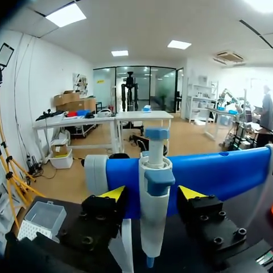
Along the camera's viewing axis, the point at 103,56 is 4.00m out.
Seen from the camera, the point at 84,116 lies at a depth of 1.64m.
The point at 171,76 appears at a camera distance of 5.10m.
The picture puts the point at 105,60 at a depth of 4.59m.
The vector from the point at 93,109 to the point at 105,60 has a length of 3.01m.
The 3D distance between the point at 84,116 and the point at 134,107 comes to 1.62m.
